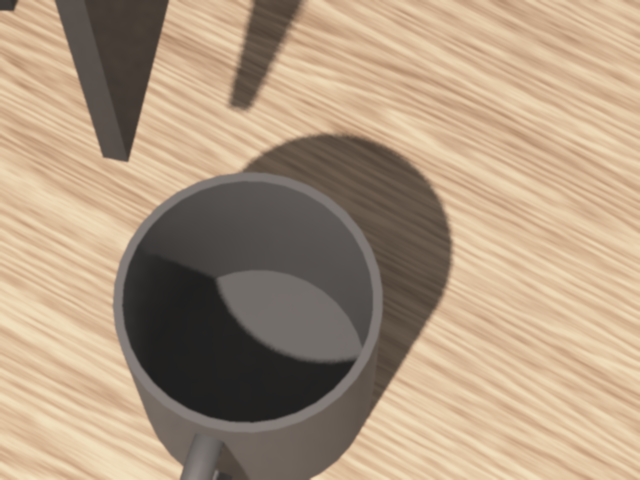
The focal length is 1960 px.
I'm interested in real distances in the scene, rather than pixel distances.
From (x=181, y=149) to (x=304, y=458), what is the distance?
0.142 meters

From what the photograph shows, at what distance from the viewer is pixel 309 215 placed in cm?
64.5

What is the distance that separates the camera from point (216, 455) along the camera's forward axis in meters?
0.617

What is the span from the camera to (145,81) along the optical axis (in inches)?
23.55

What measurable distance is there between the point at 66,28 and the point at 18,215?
239 millimetres

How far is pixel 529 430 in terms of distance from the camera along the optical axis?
70.9 centimetres

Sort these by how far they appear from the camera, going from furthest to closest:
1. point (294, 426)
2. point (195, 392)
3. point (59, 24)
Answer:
point (59, 24), point (195, 392), point (294, 426)

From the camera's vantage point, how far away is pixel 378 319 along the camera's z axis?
614 millimetres

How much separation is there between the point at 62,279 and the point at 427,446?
0.148 m

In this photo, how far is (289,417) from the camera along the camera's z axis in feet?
1.983

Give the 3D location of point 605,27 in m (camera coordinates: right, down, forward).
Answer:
(0.110, -0.082, 0.757)

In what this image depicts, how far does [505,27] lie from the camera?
75.7 cm

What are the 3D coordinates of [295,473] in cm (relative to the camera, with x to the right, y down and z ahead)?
(-0.9, 8.1, 68.1)

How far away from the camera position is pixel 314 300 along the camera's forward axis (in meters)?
0.720

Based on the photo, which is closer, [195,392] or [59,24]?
[195,392]

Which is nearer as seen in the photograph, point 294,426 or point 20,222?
point 294,426

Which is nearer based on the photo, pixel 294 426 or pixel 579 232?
pixel 294 426

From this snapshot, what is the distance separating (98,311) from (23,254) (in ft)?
0.118

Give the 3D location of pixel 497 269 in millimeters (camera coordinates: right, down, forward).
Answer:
(66, 11, 727)

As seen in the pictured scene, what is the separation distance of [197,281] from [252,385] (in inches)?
1.68

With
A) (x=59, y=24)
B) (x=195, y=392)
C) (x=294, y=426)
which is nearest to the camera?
(x=294, y=426)

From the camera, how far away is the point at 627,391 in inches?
28.09

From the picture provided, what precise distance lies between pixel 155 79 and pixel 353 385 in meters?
0.189
